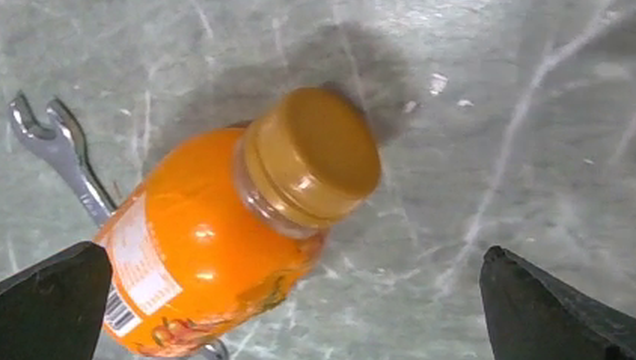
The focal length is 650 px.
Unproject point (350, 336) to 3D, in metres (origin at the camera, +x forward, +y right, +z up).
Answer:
(0.294, 0.015, -0.071)

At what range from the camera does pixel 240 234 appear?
19.8cm

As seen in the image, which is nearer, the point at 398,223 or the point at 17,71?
the point at 398,223

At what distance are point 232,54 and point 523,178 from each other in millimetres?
103

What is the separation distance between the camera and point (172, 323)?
22.2 cm

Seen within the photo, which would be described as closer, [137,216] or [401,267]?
[137,216]

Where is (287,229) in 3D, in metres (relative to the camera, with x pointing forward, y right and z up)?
(0.197, -0.009, -0.015)

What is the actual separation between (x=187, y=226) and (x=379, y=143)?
0.068 metres

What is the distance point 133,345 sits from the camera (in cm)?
24.0

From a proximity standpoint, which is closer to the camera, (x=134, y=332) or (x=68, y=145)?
(x=134, y=332)

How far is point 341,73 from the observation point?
8.10 inches

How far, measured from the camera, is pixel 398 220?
23.7 centimetres

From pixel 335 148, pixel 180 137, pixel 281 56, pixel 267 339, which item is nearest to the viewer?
pixel 335 148

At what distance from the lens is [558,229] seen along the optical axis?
0.698 ft

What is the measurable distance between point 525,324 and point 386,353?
0.183 meters

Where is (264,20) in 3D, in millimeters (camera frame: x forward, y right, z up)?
(204, -17, 50)

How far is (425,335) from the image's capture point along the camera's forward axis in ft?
0.893

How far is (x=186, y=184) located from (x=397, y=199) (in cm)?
7.5

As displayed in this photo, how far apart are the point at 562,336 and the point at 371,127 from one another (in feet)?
0.411

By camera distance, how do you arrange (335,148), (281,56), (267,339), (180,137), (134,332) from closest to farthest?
(335,148), (281,56), (134,332), (180,137), (267,339)

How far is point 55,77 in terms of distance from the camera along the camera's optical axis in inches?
10.15

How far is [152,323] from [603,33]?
168 mm

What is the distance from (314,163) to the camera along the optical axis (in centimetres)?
18.2
